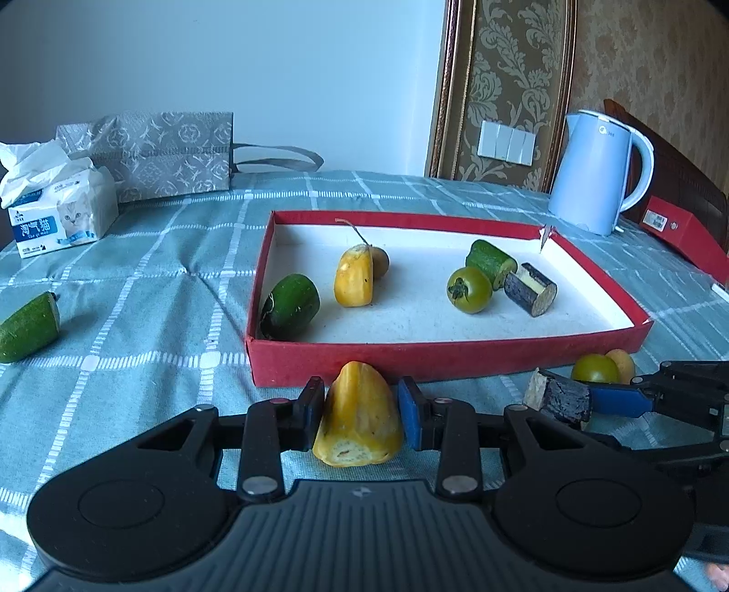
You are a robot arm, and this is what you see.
(1) So how far is the green tomato seen at (x=469, y=296) from the blue kettle seen at (x=597, y=173)? (Unit: millimetres)
Solution: 503mm
(2) So how far is the surface at (x=248, y=83) from the surface at (x=439, y=284)? (Unit: millimetres)
Solution: 625mm
(3) So how far is the surface at (x=596, y=342) from the grey bag seen at (x=164, y=155)? (Unit: millimetres)
Solution: 537mm
